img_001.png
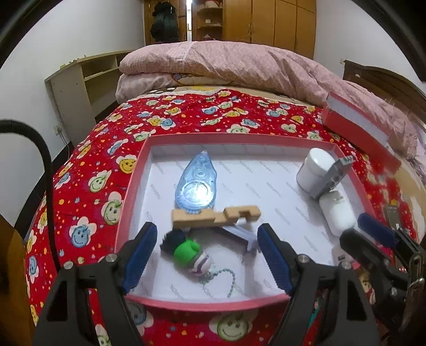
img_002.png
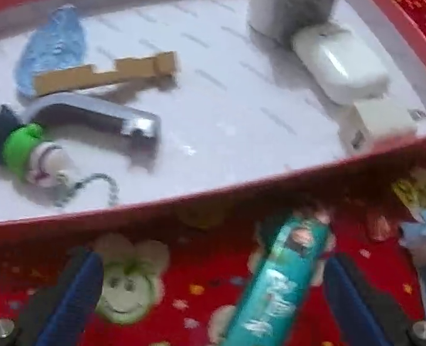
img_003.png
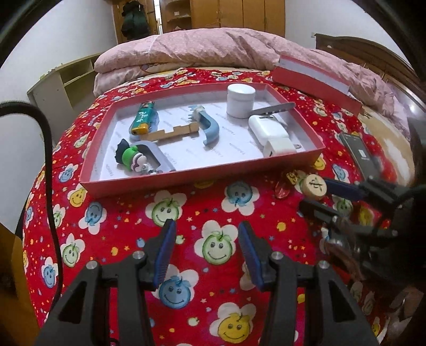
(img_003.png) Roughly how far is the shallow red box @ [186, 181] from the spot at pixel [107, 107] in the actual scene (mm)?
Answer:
About 349 mm.
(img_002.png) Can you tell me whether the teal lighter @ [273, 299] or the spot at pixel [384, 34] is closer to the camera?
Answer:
The teal lighter @ [273, 299].
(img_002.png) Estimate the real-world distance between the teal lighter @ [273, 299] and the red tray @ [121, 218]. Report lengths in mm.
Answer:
About 66 mm.
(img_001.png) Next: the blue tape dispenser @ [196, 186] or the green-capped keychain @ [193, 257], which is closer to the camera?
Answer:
The green-capped keychain.
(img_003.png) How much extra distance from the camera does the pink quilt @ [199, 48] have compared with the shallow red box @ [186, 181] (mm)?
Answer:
About 382 mm.
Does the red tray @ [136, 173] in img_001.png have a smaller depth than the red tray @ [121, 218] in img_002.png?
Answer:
Nope.
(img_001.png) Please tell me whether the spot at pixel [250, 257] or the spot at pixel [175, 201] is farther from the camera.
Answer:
The spot at pixel [175, 201].
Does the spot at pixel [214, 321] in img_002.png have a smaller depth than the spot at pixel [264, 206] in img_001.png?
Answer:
Yep.
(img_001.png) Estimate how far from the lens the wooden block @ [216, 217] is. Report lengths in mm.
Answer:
About 129 mm.
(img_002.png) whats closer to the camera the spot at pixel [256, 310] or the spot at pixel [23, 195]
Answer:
The spot at pixel [256, 310].
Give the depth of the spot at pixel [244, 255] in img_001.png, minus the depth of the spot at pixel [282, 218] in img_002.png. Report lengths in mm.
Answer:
-24 mm.
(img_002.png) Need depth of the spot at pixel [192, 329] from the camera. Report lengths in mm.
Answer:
About 134 mm.
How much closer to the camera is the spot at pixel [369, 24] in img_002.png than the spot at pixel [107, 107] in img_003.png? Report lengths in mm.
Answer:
102 mm.
